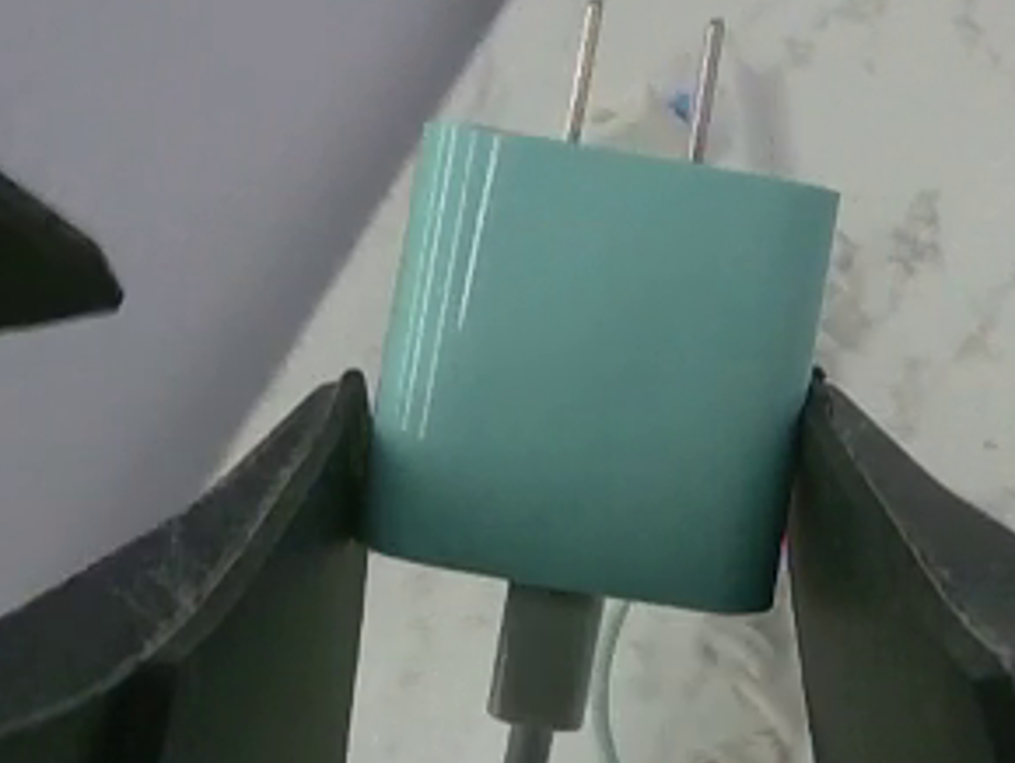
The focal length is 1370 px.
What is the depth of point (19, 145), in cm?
84.1
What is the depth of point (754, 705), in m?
0.55
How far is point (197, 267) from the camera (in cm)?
93.0
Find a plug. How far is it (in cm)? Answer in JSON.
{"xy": [600, 362], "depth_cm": 12.8}
